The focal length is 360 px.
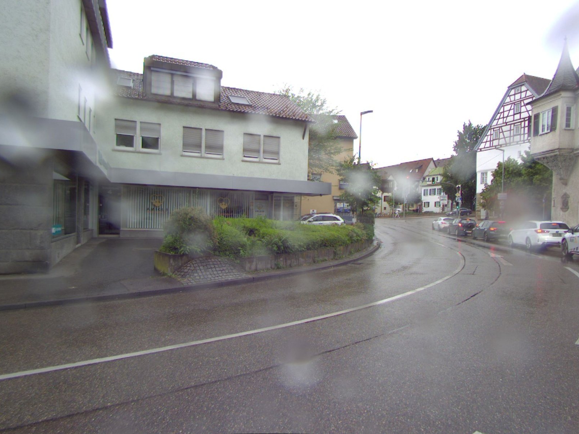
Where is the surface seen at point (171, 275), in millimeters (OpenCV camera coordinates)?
(-2950, 1403, 8761)

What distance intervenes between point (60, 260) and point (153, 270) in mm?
2737

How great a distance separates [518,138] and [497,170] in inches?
405

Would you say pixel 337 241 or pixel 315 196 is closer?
pixel 337 241

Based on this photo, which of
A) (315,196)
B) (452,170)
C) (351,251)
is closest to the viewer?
(351,251)

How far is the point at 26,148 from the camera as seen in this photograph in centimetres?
826

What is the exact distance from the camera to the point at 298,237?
12206 mm

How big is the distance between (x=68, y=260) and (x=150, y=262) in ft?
7.63

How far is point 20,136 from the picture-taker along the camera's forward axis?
25.4 feet

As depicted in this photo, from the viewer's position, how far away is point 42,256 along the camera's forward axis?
842cm

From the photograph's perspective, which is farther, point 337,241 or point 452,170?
point 452,170

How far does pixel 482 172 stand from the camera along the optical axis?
55.1 metres

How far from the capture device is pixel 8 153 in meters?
8.11

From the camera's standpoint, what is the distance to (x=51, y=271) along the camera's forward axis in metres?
8.43

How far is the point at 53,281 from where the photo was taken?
25.2ft

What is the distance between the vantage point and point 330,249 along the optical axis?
13.8 m

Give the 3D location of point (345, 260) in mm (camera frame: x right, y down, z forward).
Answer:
(2101, 1599, 13513)

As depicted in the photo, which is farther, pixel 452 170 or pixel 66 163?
pixel 452 170

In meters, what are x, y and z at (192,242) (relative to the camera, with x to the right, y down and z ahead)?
(-2.57, 0.64, 9.35)

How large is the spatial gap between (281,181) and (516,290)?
13.4 meters

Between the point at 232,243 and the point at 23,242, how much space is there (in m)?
5.14

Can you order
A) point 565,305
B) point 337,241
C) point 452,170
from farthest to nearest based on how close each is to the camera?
point 452,170 > point 337,241 > point 565,305

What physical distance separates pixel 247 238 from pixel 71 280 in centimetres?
478
